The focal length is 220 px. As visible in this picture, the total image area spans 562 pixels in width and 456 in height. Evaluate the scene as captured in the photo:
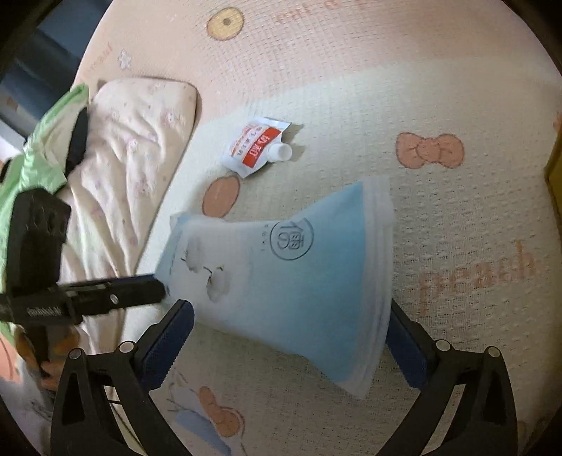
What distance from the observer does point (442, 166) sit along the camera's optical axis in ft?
0.377

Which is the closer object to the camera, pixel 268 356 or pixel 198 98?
pixel 268 356

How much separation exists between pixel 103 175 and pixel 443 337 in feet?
1.507

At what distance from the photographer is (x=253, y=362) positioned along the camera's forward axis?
0.136 meters

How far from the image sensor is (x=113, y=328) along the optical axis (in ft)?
0.775

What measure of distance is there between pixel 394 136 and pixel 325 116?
7.8 centimetres

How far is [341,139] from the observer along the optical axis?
17.0cm

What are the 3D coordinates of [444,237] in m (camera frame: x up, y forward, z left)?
(-0.001, 0.102, -0.097)

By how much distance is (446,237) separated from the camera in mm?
102

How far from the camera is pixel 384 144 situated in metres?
0.146

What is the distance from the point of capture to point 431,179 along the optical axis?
0.385 ft

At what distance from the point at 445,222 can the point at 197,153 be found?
326 millimetres

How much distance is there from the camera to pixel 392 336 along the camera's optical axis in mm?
80

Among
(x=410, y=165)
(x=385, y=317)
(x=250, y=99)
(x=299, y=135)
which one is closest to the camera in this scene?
(x=385, y=317)

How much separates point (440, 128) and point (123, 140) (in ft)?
1.494

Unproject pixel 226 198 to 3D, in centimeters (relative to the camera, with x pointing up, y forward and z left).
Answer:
(3.9, 21.8, 5.7)

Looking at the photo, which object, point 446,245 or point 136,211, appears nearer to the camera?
point 446,245

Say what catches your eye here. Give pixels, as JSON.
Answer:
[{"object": "blue pack", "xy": [288, 281]}]
